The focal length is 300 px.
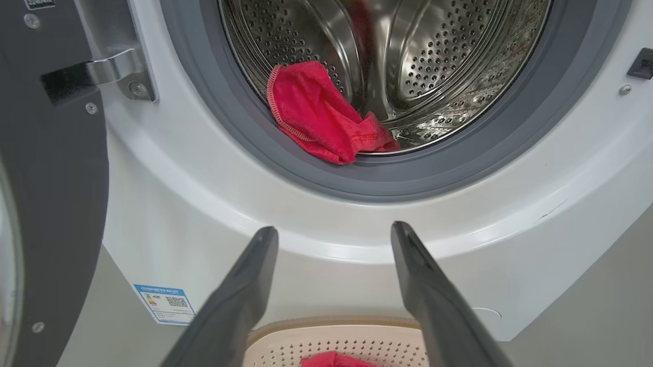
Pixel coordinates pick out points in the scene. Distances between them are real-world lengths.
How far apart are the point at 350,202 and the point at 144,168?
19.4 centimetres

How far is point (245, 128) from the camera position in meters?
0.26

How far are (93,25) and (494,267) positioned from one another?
436 mm

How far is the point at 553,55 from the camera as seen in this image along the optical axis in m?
0.23

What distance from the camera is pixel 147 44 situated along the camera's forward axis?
21.8 centimetres

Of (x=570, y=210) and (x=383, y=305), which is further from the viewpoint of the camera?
(x=383, y=305)

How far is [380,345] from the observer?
0.39 metres

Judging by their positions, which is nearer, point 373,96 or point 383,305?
point 383,305

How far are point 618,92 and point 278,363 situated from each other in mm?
467

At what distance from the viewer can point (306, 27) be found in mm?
509

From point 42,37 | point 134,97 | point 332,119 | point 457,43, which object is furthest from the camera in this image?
point 457,43

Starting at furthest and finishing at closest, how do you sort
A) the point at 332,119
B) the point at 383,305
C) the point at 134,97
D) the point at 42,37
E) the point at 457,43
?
the point at 457,43 > the point at 383,305 > the point at 332,119 > the point at 134,97 > the point at 42,37

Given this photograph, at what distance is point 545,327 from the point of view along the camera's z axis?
50.1cm

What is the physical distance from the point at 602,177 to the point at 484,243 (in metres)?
0.12

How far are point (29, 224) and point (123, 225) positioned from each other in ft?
0.49

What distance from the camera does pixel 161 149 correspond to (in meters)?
0.27

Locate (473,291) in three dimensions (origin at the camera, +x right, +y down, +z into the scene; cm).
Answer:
(19.2, 14.1, 37.3)

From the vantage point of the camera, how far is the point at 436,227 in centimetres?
32.4

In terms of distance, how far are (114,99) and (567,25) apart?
0.36m

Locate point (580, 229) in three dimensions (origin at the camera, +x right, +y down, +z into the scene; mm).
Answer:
(270, 50, 293)

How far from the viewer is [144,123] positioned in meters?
0.26

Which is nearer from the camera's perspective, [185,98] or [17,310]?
[17,310]

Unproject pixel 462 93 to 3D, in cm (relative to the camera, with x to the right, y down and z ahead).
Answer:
(25.9, -17.1, 54.4)
